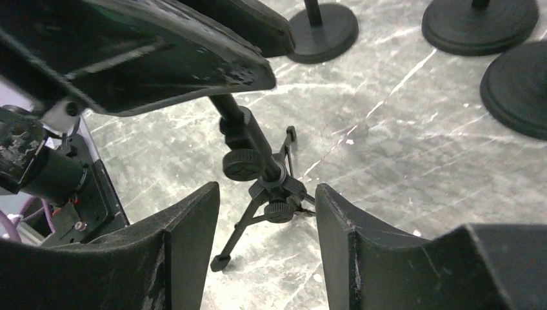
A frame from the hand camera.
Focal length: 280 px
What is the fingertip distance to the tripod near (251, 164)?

roughly 0.016 m

